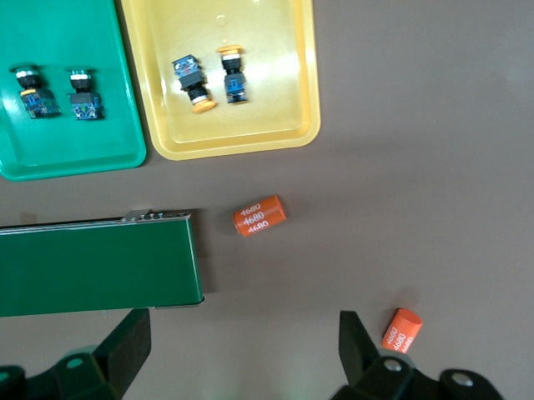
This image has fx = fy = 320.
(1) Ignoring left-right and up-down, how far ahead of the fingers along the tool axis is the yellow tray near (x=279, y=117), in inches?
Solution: 14.8
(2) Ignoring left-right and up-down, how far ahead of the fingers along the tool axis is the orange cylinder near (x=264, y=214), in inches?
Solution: 14.4
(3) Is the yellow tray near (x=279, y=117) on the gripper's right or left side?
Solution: right
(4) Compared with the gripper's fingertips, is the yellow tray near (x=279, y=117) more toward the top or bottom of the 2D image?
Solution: top
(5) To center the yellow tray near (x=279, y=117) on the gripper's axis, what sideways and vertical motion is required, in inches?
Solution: right by 1.2, then up by 6.0
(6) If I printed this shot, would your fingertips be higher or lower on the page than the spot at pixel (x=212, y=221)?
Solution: lower
